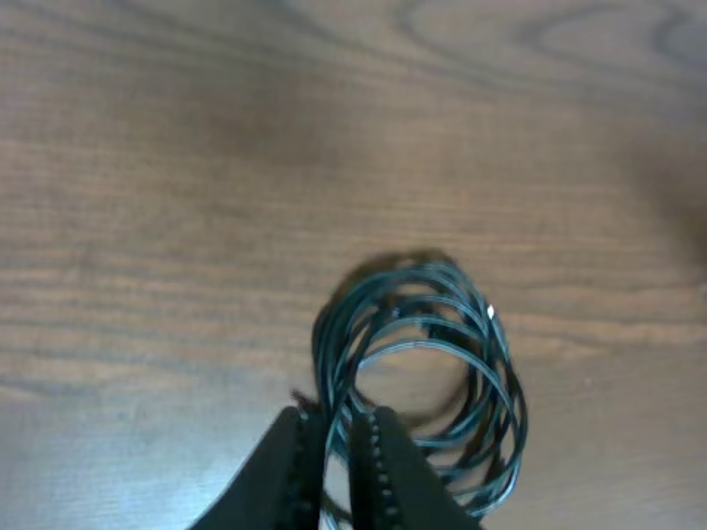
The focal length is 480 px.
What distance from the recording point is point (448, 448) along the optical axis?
315 millimetres

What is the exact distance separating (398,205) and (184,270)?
0.472 ft

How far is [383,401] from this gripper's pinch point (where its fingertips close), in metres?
0.219

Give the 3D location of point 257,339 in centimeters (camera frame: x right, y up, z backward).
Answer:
(-5.8, -4.5, -28.6)

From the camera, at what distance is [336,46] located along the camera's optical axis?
32.4 centimetres

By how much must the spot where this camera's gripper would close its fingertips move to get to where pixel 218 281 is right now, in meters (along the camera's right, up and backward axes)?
(-0.077, 0.024, -0.188)

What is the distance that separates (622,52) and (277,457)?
455mm

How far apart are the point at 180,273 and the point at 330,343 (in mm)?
98

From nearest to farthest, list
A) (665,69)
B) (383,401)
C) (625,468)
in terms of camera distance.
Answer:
(383,401)
(625,468)
(665,69)

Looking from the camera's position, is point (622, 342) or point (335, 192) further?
point (622, 342)

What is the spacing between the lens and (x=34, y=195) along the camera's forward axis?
0.259 meters

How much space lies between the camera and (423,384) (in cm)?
31.5

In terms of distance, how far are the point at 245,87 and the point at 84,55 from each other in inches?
3.71

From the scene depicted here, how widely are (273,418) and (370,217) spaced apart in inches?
5.55

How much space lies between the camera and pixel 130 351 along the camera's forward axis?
264mm

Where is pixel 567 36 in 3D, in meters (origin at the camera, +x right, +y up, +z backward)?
(0.172, 0.184, -0.387)

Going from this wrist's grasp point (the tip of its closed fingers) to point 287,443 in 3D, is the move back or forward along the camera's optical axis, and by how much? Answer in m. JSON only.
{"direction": "back", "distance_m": 0.018}

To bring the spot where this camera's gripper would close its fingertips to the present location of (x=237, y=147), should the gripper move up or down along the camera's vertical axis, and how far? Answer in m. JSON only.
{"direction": "up", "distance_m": 0.107}

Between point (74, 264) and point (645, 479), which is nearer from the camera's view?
point (74, 264)

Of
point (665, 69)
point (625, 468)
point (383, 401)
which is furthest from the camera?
point (665, 69)

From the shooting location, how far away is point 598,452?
35.1 centimetres

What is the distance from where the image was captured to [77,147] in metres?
0.268

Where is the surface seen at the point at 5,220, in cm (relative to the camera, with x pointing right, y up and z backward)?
(-19.0, 2.4, -25.3)

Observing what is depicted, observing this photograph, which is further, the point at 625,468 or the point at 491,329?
the point at 625,468

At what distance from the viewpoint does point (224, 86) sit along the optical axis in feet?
0.978

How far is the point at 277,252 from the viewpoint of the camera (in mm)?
296

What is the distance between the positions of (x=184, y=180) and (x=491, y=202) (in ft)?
0.689
